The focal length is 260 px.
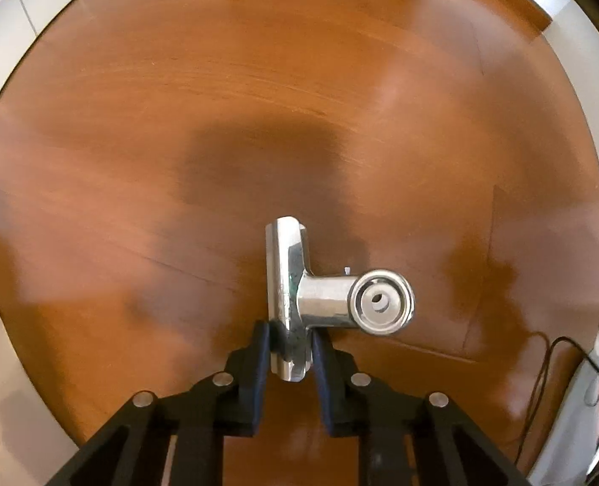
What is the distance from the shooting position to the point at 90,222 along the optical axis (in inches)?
4.62

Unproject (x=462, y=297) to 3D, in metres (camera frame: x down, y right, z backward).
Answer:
(0.029, 0.094, -0.125)

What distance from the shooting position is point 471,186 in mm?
133

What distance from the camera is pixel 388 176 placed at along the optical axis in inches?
5.12

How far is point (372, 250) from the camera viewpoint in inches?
4.91

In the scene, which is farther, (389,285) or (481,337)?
(481,337)

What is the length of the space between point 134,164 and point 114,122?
0.04 meters

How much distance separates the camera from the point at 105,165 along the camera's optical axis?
0.12 metres

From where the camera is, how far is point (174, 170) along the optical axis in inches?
4.86

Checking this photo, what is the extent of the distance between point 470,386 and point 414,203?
119mm

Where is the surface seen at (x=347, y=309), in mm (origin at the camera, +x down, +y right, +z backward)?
(24, 18, -92)

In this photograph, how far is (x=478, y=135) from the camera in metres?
0.14

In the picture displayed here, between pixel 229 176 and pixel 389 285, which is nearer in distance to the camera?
pixel 389 285

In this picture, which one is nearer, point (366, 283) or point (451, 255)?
point (366, 283)

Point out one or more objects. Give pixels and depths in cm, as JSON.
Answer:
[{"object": "glossy wooden floor", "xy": [160, 148], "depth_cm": 12.5}, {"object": "metal bulldog clip", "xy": [312, 300], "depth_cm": 10.0}]

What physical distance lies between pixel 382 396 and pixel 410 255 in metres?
0.08

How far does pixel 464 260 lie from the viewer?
128 mm

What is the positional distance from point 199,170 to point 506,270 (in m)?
0.19
